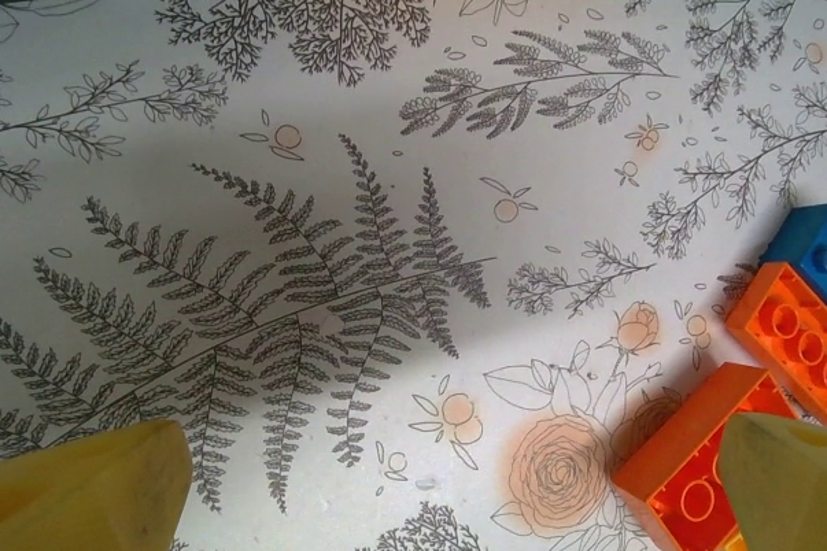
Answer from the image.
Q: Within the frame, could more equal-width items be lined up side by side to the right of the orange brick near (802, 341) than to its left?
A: no
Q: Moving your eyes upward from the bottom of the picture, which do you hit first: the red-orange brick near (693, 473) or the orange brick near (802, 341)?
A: the red-orange brick
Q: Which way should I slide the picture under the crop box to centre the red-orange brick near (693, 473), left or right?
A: left
